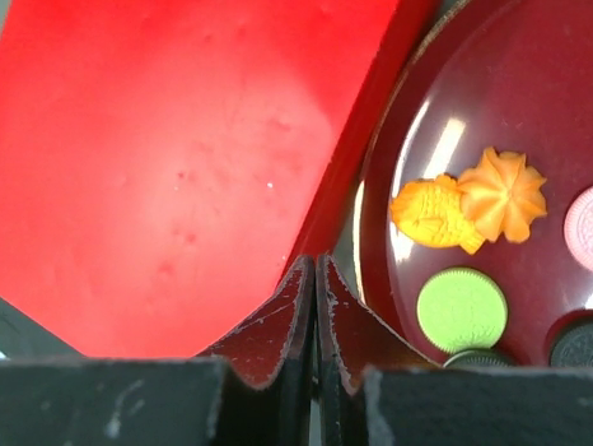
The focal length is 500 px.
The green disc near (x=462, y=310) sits 25.1 centimetres from the camera.
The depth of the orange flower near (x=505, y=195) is 22.3 centimetres.
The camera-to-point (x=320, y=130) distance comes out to 20.6 centimetres.
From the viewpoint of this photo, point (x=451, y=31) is 22.8 centimetres away.
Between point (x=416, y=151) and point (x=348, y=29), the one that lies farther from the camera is point (x=416, y=151).
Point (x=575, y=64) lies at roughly 22.3 centimetres from the camera.
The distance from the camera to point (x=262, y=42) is 21.4 centimetres.
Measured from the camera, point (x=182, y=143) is 23.3 centimetres away.
